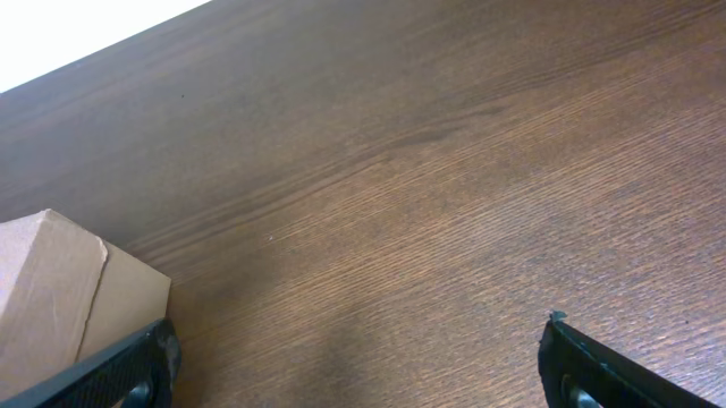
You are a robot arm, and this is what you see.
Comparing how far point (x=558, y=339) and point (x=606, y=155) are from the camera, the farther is point (x=606, y=155).
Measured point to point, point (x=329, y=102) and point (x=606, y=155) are 22.5 cm apart.
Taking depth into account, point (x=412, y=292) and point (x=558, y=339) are 14.1 cm apart.
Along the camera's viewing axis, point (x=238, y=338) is 23.3 cm out.
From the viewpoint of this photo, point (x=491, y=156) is 26.6 cm away.
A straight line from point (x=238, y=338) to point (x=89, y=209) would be 21.8 cm long.
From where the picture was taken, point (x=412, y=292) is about 22.4 cm away.
